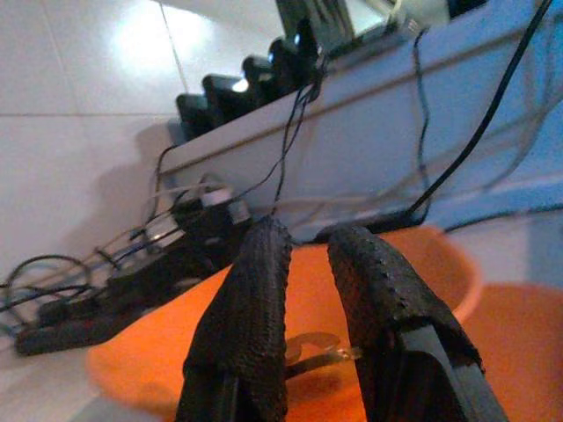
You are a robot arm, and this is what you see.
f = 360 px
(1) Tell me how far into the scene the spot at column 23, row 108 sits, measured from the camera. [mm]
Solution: It's about 565 mm away.
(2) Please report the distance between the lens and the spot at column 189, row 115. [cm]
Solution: Maybe 72.7 cm.
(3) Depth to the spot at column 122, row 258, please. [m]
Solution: Depth: 0.558 m.
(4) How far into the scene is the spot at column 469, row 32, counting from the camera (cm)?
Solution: It's about 39.3 cm away.
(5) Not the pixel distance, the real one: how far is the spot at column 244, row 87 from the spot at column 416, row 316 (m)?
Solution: It's about 0.709 m.
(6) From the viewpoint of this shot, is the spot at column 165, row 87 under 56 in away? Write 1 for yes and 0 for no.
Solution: 1
